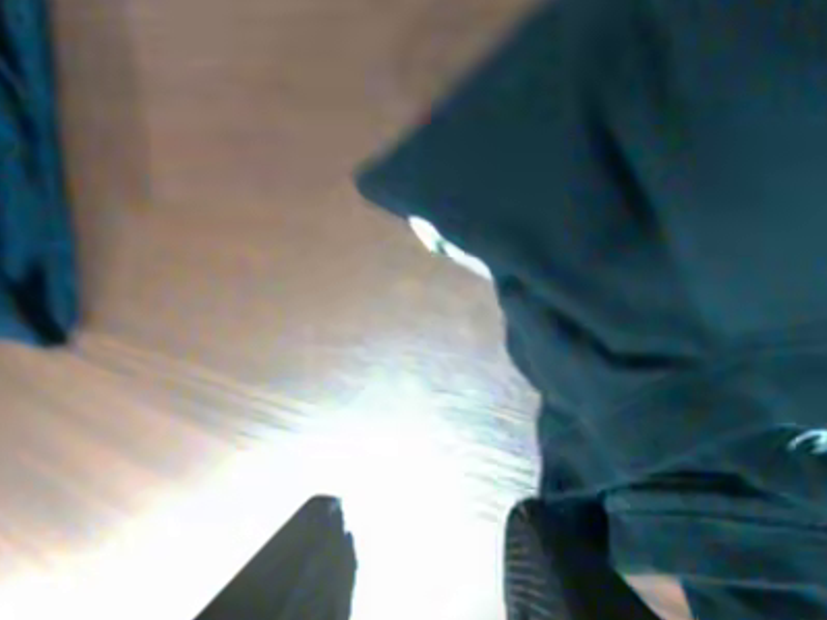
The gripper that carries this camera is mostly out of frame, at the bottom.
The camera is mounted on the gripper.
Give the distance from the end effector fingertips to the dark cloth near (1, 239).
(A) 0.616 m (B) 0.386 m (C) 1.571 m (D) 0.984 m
(B)

